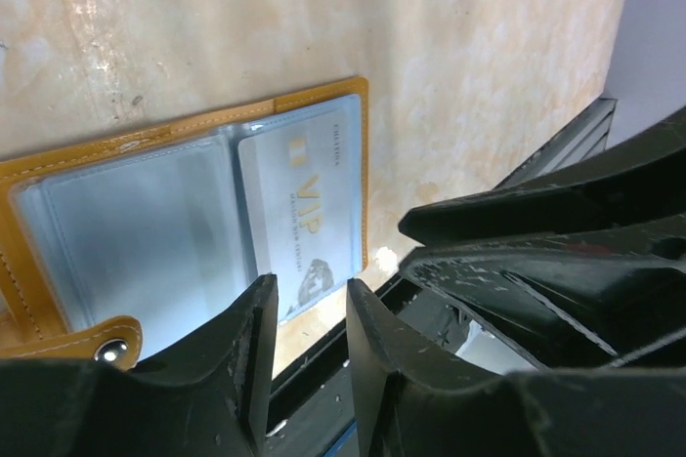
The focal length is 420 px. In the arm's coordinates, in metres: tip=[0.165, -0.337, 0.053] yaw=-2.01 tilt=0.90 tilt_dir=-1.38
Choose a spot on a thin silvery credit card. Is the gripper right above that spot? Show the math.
Thin silvery credit card: pixel (297, 158)
Spot straight below the gripper: (253, 261)
Gap right in the image ≈ 0.024 m
Gap up in the image ≈ 0.038 m
Image right, in the arm's axes = (cos(yaw), sin(yaw)) = (cos(-2.01), sin(-2.01)) = (-0.425, -0.905)
Image up, in the arm's axes = (-sin(yaw), cos(yaw)) = (0.905, -0.425)
Move = gap right × image right + gap up × image up = 0.024 × (-0.425, -0.905) + 0.038 × (0.905, -0.425) = (0.024, -0.038) m
New position = tip + move = (0.165, -0.337) + (0.024, -0.038) = (0.189, -0.375) m
Distance to move = √(0.024² + (-0.038)²) = 0.045 m
Lined up (within 0.02 m)? 0.045 ≥ 0.02, so no
